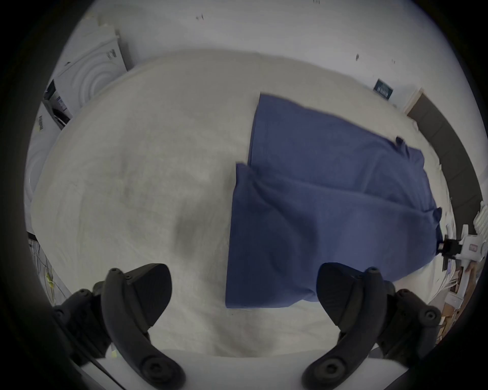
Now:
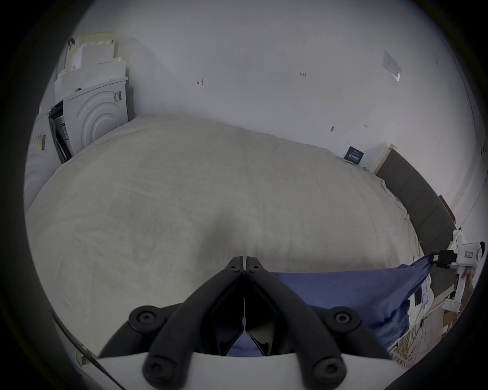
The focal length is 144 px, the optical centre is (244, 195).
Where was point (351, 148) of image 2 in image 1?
[379, 81]
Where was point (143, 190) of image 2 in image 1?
[141, 107]
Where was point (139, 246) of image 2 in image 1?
[129, 158]
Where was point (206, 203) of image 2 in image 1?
[215, 101]
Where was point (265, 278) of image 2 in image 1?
on the gripper
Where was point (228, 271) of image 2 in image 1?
on the gripper
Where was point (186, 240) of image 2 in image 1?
[188, 137]
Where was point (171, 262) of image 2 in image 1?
[166, 165]
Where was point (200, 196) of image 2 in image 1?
[207, 96]
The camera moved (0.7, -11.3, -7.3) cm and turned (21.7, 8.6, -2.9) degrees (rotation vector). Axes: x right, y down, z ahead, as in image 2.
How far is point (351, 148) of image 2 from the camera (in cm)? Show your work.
Match in image 1: (379, 81)
Lens distortion: too large to triangulate
Estimated depth ≈ 91.4 cm
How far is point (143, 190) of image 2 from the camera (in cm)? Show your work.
Match in image 1: (141, 107)
Lens distortion: too large to triangulate
Estimated depth ≈ 34.3 cm
